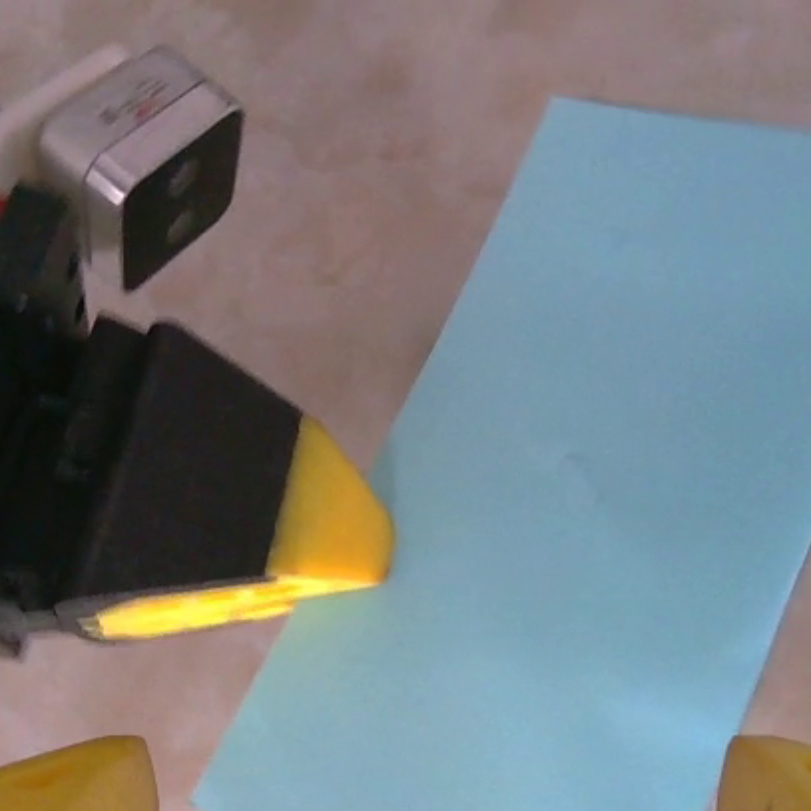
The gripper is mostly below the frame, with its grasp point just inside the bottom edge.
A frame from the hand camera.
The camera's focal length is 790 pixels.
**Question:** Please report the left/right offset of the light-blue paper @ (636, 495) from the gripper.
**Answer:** 4.8 cm right.

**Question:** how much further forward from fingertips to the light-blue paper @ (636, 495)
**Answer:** Around 9.7 cm.

